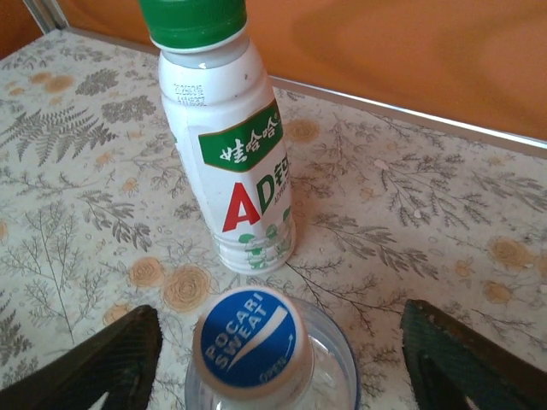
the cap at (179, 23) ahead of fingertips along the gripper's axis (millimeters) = 63
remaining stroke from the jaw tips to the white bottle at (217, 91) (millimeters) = 73
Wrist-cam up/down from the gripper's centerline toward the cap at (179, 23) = up
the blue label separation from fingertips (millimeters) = 20
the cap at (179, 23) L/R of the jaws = left
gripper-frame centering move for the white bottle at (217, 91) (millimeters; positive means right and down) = [-26, -53]
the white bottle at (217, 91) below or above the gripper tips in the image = above
